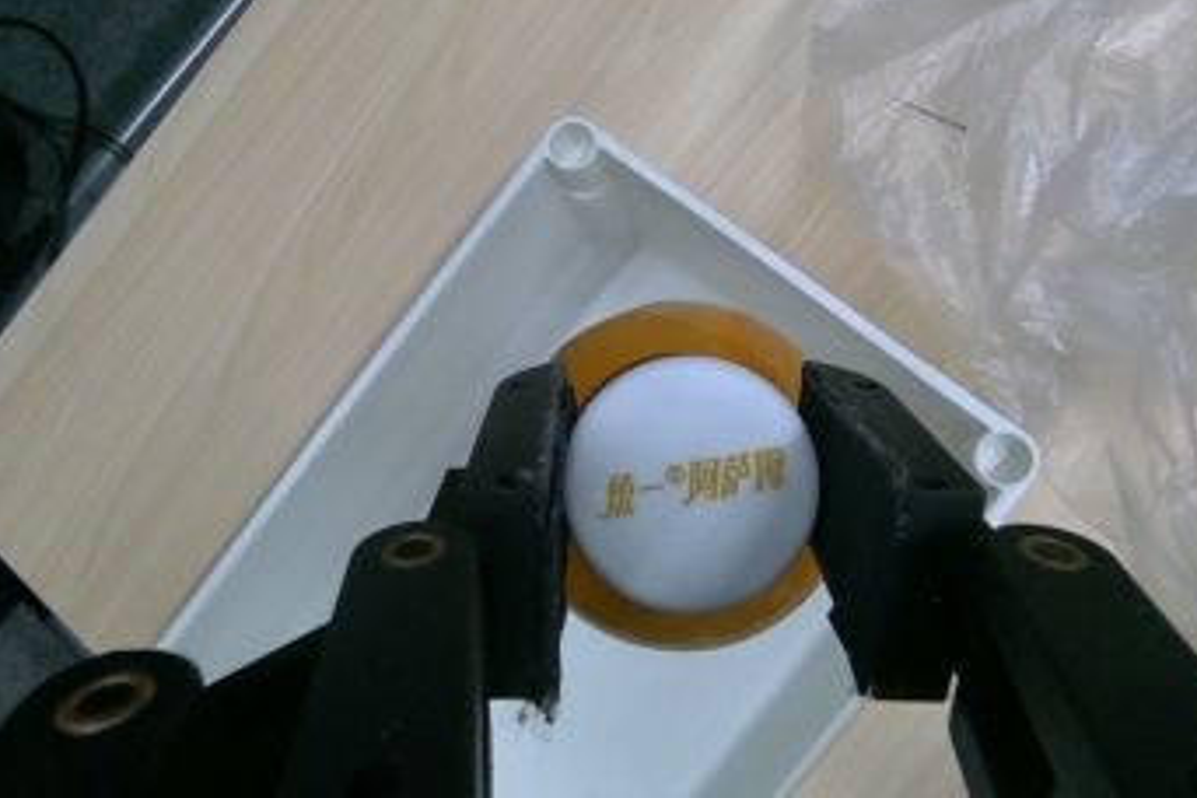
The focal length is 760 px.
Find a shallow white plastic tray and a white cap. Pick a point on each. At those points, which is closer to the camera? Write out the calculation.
Shallow white plastic tray: at (596, 243), depth ≈ 32.8 cm
White cap: at (694, 477), depth ≈ 9.1 cm
Compare the depths: 9.1 < 32.8
Answer: white cap
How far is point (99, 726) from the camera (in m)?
0.053
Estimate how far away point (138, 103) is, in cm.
114.8
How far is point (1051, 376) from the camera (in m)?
0.250
